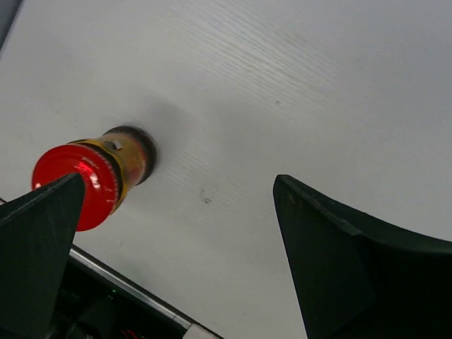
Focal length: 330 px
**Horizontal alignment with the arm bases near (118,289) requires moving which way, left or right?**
Left

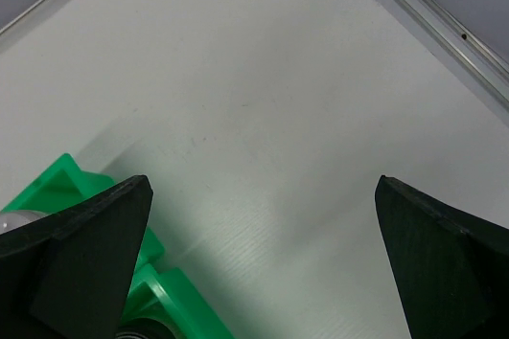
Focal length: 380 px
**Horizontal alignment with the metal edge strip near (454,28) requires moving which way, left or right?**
Right

